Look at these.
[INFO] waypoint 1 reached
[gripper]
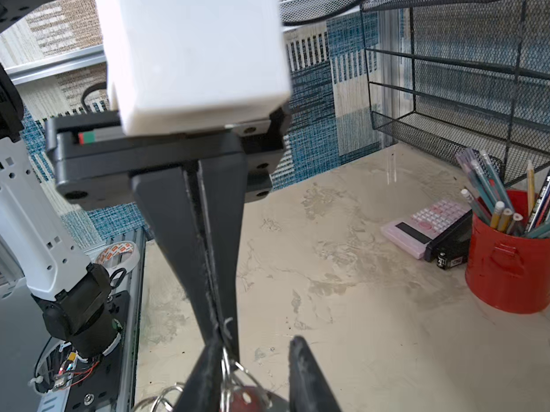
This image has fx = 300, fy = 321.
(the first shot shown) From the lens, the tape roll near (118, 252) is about 25.9 inches away.
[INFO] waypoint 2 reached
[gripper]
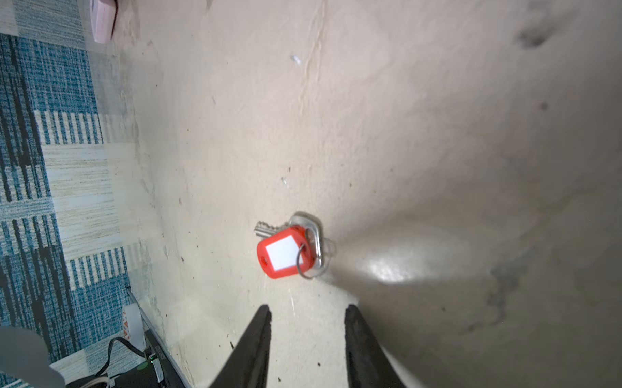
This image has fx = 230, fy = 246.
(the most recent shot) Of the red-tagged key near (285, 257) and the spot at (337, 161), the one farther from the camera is the red-tagged key near (285, 257).
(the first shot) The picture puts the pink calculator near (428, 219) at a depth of 21.5 inches.
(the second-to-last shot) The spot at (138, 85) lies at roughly 1.9 inches from the camera.
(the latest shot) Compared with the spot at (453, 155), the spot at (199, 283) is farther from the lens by 6.3 inches.
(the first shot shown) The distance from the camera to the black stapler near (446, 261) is 18.4 inches.
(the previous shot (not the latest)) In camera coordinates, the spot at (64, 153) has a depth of 4.1 inches.
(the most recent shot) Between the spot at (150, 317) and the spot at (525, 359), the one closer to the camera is the spot at (525, 359).
